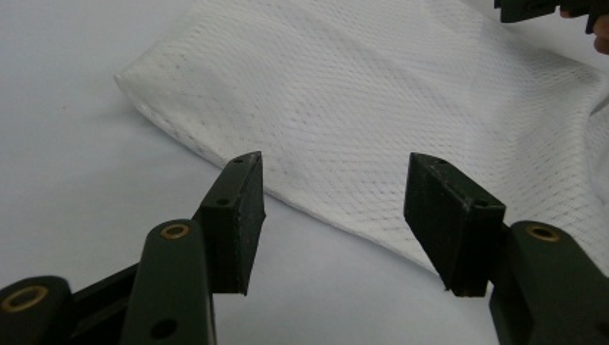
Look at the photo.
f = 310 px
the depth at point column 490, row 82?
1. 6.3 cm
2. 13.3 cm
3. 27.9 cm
3.

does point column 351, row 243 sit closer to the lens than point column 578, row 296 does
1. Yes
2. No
2.

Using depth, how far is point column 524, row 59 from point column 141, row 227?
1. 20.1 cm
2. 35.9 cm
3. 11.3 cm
2.

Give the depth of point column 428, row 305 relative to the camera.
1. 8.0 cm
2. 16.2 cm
2.

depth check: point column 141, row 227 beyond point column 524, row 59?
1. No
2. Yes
1.

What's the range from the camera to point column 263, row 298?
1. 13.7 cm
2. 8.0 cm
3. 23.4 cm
1.

